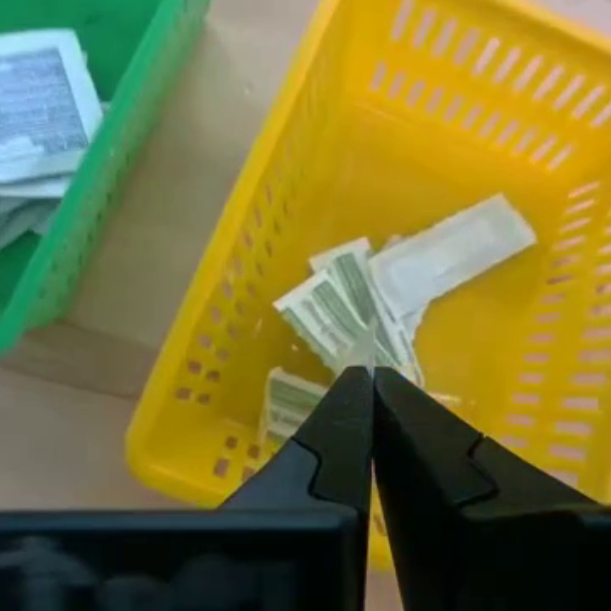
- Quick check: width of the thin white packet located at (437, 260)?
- 0.022m
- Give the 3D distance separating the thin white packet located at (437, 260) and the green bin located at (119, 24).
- 0.138m
